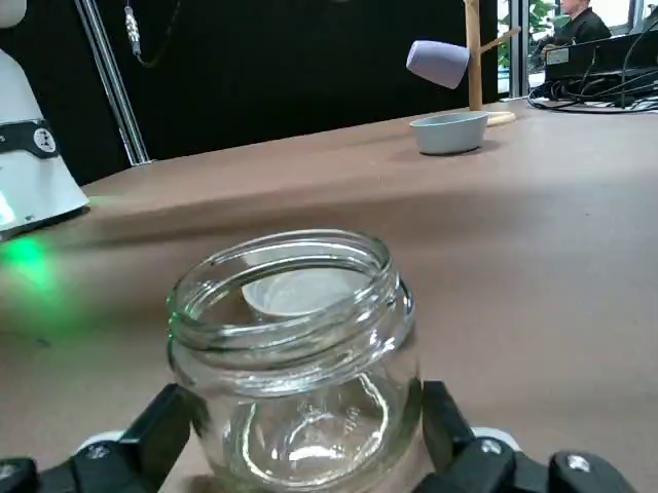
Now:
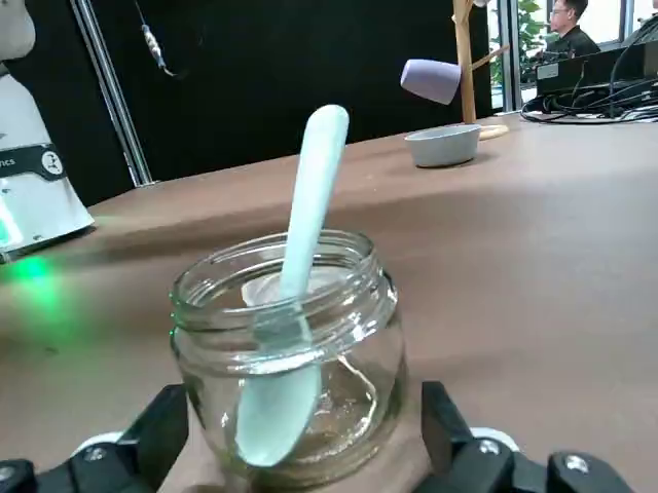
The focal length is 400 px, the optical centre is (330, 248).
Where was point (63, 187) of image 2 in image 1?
[56, 165]
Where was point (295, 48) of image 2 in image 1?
[298, 25]
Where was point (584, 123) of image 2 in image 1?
[593, 112]
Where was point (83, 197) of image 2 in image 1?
[77, 176]
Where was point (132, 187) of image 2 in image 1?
[128, 166]
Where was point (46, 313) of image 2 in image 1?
[40, 301]
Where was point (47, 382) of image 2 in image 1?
[41, 378]
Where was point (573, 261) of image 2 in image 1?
[588, 264]
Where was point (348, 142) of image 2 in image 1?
[349, 125]
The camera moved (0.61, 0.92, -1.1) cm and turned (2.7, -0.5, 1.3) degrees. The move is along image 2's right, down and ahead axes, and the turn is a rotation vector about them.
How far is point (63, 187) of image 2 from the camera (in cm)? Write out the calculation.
Match in image 1: (56, 165)
Lens distortion: small
Without the rotation = (56, 165) rotated by (-2.7, 0.5, -1.3) degrees = (62, 191)
Shift in y = 191 - 187 = 4 px, too small to triangulate
Depth by eye ≈ 63.8 cm
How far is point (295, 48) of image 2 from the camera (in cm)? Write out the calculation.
Match in image 1: (298, 25)
Lens distortion: small
Without the rotation = (298, 25) rotated by (-2.7, 0.5, -1.3) degrees = (298, 50)
Shift in x = 298 - 295 = 3 px, too small to triangulate
Depth by eye ≈ 114.6 cm
